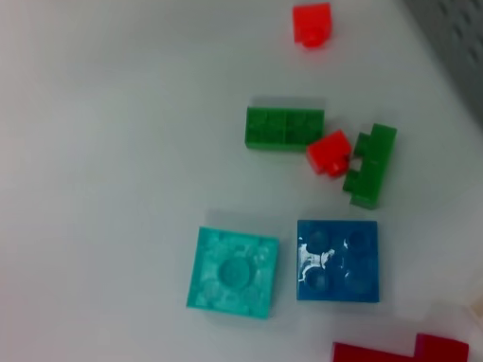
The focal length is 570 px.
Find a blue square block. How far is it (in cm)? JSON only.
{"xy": [338, 270], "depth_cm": 21.9}
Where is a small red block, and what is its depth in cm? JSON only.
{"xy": [313, 24], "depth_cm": 24.1}
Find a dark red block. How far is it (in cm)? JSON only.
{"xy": [439, 357], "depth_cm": 20.8}
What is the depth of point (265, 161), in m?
0.24
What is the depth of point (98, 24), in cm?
26.1
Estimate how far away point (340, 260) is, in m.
0.22
